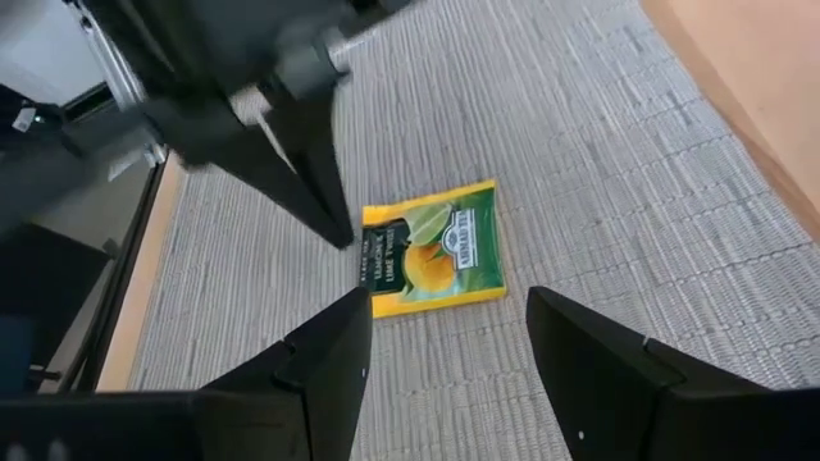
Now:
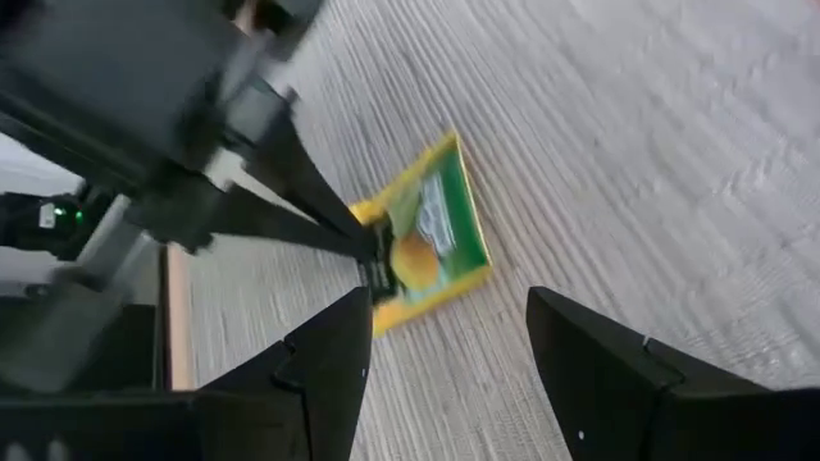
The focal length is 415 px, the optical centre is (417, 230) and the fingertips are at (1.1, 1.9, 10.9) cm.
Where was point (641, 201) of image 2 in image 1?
[620, 277]
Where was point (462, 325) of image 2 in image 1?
[466, 327]
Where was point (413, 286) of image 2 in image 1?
[421, 287]
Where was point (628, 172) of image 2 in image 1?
[615, 252]
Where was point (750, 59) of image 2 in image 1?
[716, 200]
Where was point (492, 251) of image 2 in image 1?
[509, 279]
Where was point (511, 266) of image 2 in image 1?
[522, 292]
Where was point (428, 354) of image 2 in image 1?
[423, 346]
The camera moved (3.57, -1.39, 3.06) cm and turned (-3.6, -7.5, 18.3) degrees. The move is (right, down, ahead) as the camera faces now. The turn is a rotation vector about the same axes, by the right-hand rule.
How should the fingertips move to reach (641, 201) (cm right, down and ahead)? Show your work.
Match in image 1: (620, 277)
Lens distortion: small
Without the rotation = (620, 277) rotated by (3.6, 7.5, -18.3) degrees = (692, 174)
Disparity in x = 692 - 641 = 51 px
Pixels from centre = 692 - 417 = 275 px
Depth = (focal length * move right - pixels from centre * move ahead) / disparity = (415 * 3.57 - 275 * 3.06) / 51 = (1481.55 - 841.5) / 51 = 640.05 / 51 = 12.5 cm
Right of the camera = (x - centre x) * depth / focal length = (641 - 417) * 12.5 / 415 = 6.7 cm
Down from the camera = (y - centre y) * depth / focal length = (201 - 230) * 12.5 / 415 = -0.9 cm
From the fingertips = (right, down, depth) - fingertips = (6.7, -0.9, 12.5) - (1.1, 1.9, 10.9) = (5.6, -2.8, 1.6) cm
Is that point where the fingertips would close? no
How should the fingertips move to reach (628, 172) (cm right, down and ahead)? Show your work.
Match in image 1: (615, 252)
Lens distortion: small
Without the rotation = (615, 252) rotated by (3.6, 7.5, -18.3) degrees = (679, 150)
Disparity in x = 679 - 628 = 51 px
Pixels from centre = 679 - 417 = 262 px
Depth = (focal length * move right - pixels from centre * move ahead) / disparity = (415 * 3.57 - 262 * 3.06) / 51 = (1481.55 - 801.72) / 51 = 679.83 / 51 = 13.3 cm
Right of the camera = (x - centre x) * depth / focal length = (628 - 417) * 13.3 / 415 = 6.8 cm
Down from the camera = (y - centre y) * depth / focal length = (172 - 230) * 13.3 / 415 = -1.9 cm
From the fingertips = (right, down, depth) - fingertips = (6.8, -1.9, 13.3) - (1.1, 1.9, 10.9) = (5.7, -3.8, 2.4) cm
Is that point where the fingertips would close? no
